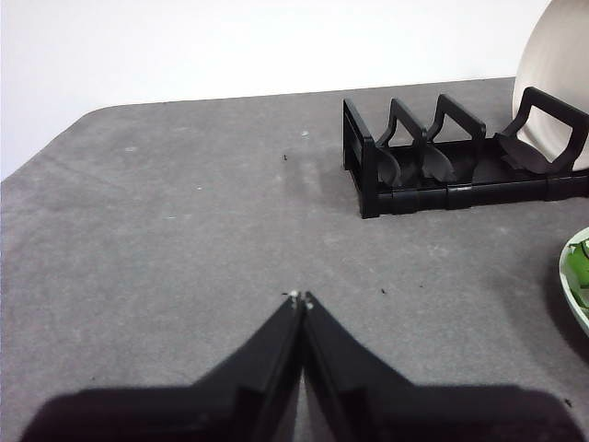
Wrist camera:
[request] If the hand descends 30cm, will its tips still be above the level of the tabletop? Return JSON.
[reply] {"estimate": false}
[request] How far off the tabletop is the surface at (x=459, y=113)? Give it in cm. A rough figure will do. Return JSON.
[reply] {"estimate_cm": 7}
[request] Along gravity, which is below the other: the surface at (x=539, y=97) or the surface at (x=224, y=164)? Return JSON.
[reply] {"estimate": "surface at (x=224, y=164)"}
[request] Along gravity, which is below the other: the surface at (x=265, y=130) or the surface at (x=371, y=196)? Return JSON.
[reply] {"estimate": "surface at (x=265, y=130)"}
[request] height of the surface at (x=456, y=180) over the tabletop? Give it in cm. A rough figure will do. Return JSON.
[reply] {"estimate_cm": 2}
